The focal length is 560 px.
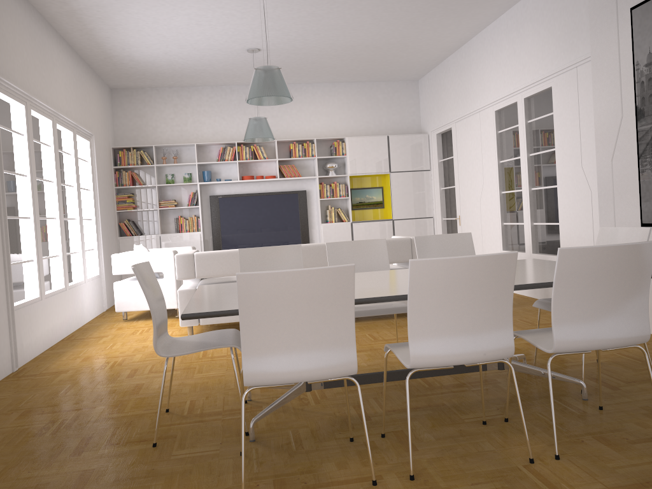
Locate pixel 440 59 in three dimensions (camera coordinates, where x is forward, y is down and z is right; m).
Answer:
(8.94, -2.74, 1.82)

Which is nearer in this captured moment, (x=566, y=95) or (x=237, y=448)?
(x=237, y=448)

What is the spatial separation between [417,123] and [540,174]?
13.5 ft

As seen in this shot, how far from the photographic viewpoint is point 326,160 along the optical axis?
9.97 m

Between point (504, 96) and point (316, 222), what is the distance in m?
4.06

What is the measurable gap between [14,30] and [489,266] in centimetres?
506

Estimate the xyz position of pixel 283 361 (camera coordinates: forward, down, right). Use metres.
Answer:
(2.28, 0.52, -0.17)

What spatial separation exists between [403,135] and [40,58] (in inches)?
232

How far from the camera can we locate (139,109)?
954cm

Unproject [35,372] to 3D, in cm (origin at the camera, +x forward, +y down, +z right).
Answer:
(463, 115, -238)

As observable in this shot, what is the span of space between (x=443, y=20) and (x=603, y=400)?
211 inches

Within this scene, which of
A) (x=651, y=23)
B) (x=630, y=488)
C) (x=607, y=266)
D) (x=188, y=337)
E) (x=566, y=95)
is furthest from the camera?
(x=566, y=95)

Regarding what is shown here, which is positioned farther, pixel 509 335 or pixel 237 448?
pixel 237 448

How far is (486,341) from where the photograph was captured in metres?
2.41

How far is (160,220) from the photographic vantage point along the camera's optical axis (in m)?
9.41

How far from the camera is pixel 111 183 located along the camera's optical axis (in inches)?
355

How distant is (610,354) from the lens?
4082mm

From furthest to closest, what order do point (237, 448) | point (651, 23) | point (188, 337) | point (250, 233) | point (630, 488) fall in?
point (250, 233)
point (651, 23)
point (188, 337)
point (237, 448)
point (630, 488)

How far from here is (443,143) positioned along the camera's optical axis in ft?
32.0

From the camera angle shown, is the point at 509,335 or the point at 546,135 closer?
the point at 509,335

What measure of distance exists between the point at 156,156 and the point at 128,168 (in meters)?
0.49

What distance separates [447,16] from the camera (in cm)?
699

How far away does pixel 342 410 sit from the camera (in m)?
3.26
